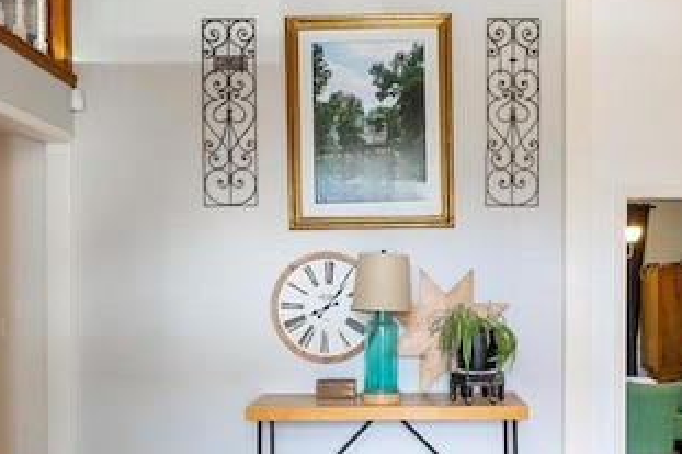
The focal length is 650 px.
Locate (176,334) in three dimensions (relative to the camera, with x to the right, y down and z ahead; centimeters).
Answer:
(-88, 60, 357)

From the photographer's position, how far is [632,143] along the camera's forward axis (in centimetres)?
340

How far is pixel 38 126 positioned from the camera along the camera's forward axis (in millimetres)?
3373

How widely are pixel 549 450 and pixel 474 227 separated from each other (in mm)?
1267

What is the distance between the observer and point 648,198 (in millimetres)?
3436

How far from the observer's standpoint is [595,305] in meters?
3.28

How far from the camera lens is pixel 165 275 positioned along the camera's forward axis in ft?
11.9

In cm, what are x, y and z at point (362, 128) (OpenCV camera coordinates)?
(13, -52, 359)

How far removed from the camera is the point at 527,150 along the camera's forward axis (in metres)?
3.46

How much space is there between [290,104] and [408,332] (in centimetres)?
138

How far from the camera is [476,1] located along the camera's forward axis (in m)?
3.60

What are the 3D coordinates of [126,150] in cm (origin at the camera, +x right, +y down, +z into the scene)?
(-115, -39, 373)

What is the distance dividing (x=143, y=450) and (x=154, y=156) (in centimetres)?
161

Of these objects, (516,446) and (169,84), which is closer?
(516,446)

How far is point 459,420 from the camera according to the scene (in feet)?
9.92

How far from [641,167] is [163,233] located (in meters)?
2.60

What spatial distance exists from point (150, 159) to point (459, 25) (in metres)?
1.82

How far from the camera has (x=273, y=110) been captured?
12.0 feet

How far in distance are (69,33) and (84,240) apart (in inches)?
43.2
